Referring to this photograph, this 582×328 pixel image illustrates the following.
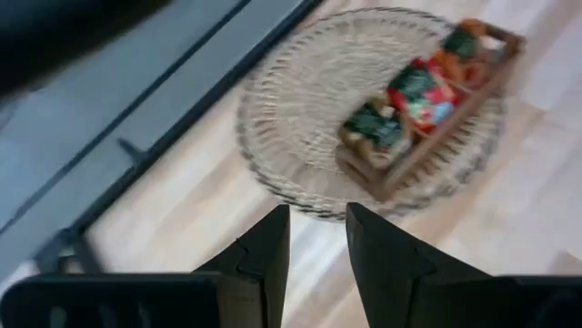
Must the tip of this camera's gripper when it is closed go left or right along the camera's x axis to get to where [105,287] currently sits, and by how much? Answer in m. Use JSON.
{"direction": "left", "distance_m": 0.032}

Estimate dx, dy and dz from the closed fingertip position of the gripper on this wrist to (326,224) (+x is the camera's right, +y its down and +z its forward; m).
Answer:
(0.033, 0.054, 0.265)

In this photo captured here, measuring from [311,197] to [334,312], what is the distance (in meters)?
0.140

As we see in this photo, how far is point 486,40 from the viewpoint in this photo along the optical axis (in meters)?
0.356

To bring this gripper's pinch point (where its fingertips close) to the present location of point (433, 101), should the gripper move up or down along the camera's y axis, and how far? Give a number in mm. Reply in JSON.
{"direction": "up", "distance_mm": 94}

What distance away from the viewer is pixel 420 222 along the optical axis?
13.63 inches

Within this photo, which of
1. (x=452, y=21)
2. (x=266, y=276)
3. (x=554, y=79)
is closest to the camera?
(x=266, y=276)

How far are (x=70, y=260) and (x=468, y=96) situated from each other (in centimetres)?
58.6

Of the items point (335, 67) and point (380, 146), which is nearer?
point (380, 146)

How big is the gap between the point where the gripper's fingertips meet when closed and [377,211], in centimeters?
27.1

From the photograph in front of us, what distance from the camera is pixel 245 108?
481 mm

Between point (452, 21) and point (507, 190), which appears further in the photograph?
point (452, 21)

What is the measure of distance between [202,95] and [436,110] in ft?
1.191

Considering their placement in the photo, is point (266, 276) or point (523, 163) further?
point (523, 163)

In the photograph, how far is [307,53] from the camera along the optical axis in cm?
49.8

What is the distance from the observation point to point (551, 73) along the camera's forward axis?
14.94 inches

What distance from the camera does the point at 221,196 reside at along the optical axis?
1.414 ft

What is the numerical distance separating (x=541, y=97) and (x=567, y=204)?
0.459 ft

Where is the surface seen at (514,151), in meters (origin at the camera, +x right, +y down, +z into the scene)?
(0.267, -0.018, 0.352)

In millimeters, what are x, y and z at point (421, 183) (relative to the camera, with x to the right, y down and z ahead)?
(158, 20, 360)

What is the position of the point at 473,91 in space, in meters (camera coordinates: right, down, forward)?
(0.211, -0.088, 0.341)

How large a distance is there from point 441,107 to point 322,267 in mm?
236

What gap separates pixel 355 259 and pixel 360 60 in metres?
0.426

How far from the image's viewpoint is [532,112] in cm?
36.5

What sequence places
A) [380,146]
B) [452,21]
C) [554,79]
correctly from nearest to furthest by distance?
[380,146]
[554,79]
[452,21]

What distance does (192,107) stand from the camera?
49.6cm

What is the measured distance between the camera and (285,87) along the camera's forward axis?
478 mm
